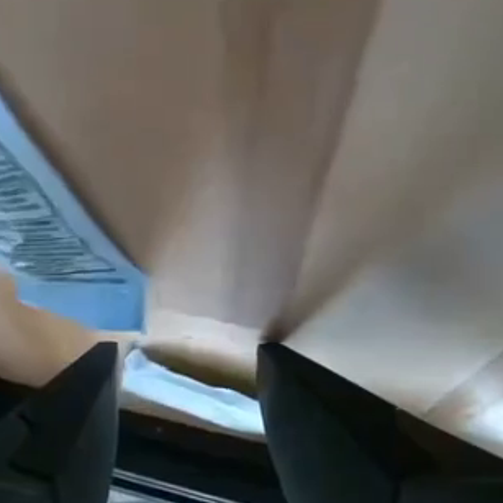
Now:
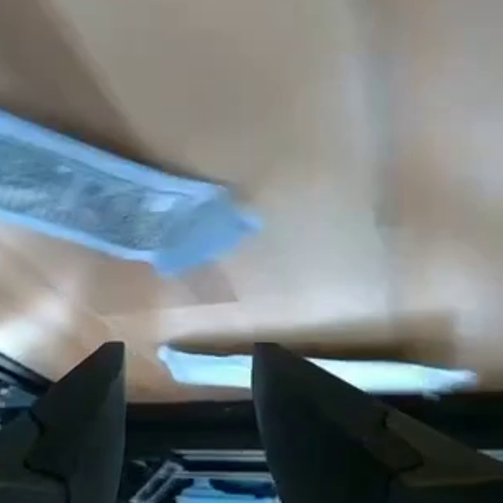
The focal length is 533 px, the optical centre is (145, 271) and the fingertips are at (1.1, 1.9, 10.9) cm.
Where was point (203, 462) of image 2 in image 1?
[125, 482]
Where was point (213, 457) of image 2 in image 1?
[130, 479]
